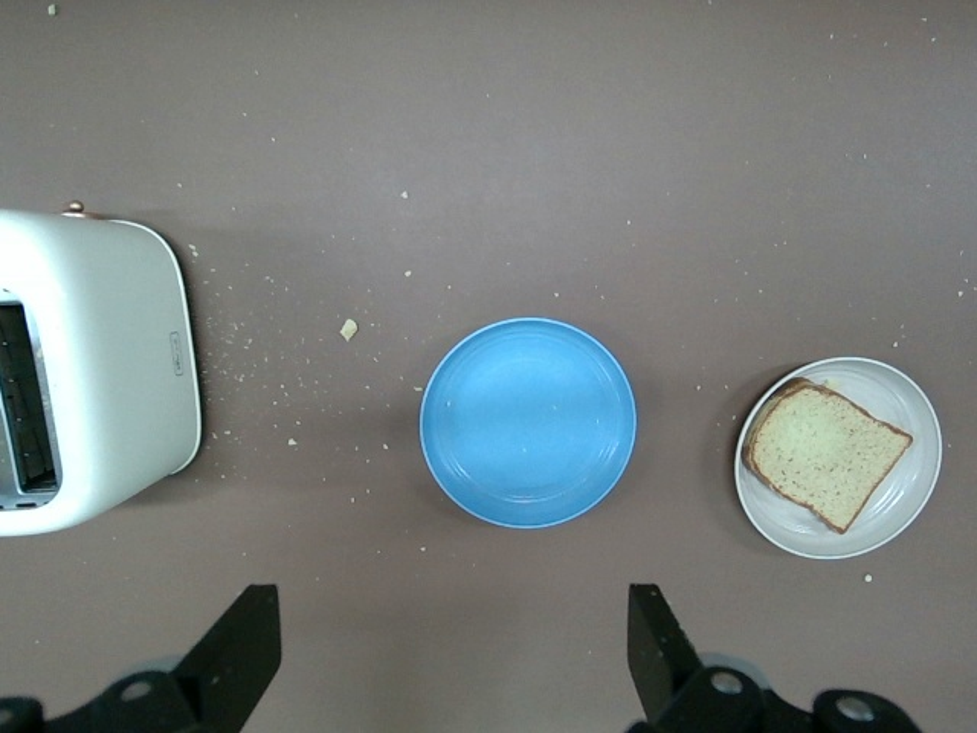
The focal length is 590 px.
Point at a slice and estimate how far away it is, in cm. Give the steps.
Position in the image: (815, 449)
Opposite edges: (788, 497), (852, 402)
Size in pixels = √((852 - 788)² + (497 - 402)²) = 115 px
Physical size ≈ 10.7 cm
Distance = focal length · physical size / size in pixels = 590 · 10.7 / 115 = 54.9 cm
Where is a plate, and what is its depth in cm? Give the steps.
Position in the image: (527, 408)
Opposite edges: (420, 423), (635, 423)
Size in pixels = 635 - 420 = 215 px
Physical size ≈ 19.9 cm
Distance = focal length · physical size / size in pixels = 590 · 19.9 / 215 = 54.6 cm
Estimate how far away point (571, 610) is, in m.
0.597
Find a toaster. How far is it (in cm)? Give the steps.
Position in the image: (99, 388)
Opposite edges: (100, 220), (100, 510)
Size in pixels = 510 - 220 = 290 px
Physical size ≈ 21.6 cm
Distance = focal length · physical size / size in pixels = 590 · 21.6 / 290 = 43.9 cm
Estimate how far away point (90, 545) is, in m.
0.574
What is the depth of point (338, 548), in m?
0.581
